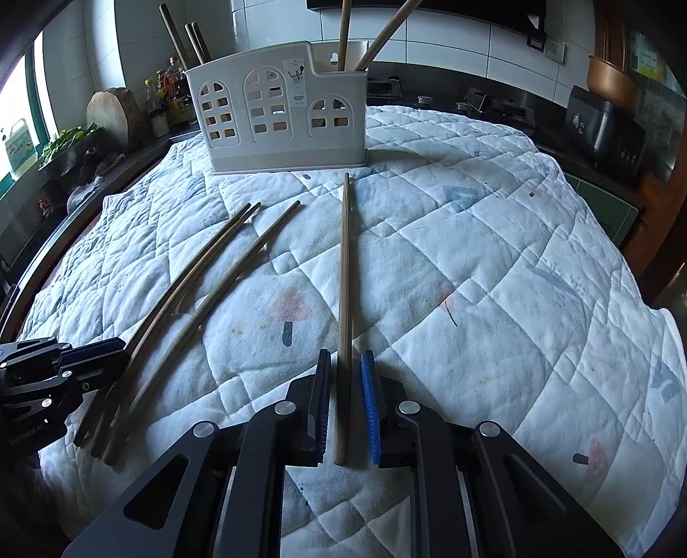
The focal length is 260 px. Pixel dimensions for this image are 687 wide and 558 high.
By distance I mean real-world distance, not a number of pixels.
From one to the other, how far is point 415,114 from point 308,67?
328 mm

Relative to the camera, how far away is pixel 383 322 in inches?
5.57

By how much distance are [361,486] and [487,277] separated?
0.146 meters

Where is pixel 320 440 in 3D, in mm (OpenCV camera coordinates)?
(-7, 45, 71)

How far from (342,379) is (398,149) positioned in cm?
28.8

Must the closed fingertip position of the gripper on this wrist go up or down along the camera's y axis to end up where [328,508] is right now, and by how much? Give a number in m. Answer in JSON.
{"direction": "down", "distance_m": 0.055}

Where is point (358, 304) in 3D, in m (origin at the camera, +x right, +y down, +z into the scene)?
(0.009, 0.007, 0.149)

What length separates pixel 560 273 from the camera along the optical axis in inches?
6.19

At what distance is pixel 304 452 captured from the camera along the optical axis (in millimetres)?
65

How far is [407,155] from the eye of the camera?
0.280 m

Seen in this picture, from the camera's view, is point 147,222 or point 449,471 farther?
point 147,222

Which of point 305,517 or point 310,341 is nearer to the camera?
point 305,517

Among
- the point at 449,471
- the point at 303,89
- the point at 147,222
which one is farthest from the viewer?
the point at 147,222

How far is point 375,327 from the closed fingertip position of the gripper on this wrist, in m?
0.026

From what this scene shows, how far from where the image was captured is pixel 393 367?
12.5cm

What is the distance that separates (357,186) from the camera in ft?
0.766

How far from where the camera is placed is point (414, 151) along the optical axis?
0.290 metres

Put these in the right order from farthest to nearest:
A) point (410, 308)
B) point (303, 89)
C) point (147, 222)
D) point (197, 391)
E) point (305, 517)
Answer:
point (147, 222)
point (303, 89)
point (410, 308)
point (197, 391)
point (305, 517)

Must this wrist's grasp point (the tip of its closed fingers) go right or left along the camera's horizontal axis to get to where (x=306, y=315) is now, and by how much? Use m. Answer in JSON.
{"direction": "left", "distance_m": 0.021}

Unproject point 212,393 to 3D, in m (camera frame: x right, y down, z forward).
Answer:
(-0.067, 0.052, 0.118)

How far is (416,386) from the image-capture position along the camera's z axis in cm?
11.8

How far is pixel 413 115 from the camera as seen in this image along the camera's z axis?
409mm

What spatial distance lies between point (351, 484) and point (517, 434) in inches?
3.29

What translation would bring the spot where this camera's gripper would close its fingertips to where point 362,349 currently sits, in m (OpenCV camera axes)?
(0.009, -0.007, 0.003)

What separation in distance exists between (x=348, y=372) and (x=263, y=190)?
7.72 inches

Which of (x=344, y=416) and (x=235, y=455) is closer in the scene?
(x=235, y=455)

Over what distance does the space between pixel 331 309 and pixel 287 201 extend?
0.406 ft
